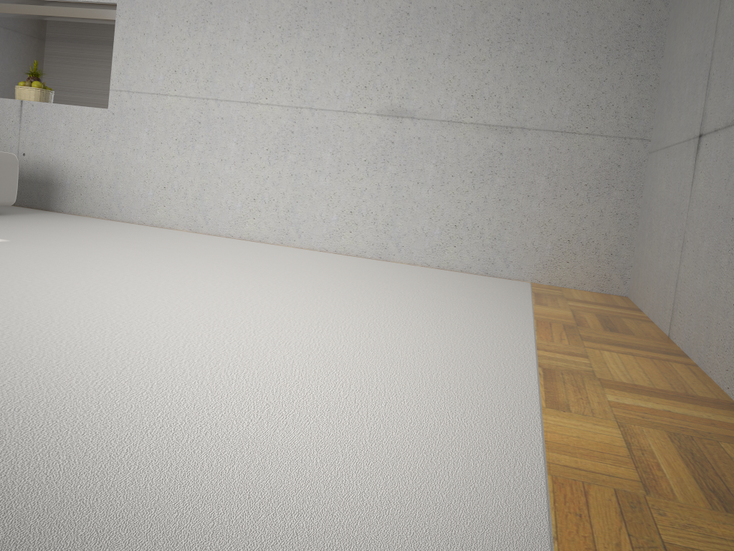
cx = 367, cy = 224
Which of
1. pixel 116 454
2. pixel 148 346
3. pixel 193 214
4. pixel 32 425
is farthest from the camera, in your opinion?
pixel 193 214

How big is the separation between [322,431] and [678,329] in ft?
7.75

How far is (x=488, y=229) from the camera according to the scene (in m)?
5.03

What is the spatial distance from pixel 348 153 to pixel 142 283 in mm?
2451

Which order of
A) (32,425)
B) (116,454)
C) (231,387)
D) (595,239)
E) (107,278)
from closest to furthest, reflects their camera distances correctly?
(116,454), (32,425), (231,387), (107,278), (595,239)

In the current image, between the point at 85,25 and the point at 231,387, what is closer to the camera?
the point at 231,387

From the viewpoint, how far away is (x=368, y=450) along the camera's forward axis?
1565 millimetres

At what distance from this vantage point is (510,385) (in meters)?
2.23

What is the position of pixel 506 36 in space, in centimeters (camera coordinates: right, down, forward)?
(108, -146, 493)

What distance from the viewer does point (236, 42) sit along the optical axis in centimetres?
547

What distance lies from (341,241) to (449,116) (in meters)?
1.36

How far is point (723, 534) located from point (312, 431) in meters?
0.96

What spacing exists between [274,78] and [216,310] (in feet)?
9.98

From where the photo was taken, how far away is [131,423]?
61.5 inches

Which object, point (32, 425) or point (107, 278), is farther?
point (107, 278)

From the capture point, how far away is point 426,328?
297 centimetres

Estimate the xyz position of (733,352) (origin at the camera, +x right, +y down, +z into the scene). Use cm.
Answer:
(141, 49, 244)

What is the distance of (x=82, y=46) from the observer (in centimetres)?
1051

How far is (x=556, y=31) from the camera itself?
4840mm

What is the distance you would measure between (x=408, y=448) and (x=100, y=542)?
768mm

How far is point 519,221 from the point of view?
16.3 feet

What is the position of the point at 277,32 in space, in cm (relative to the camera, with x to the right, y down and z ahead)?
(-76, -163, 538)

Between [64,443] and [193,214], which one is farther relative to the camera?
[193,214]
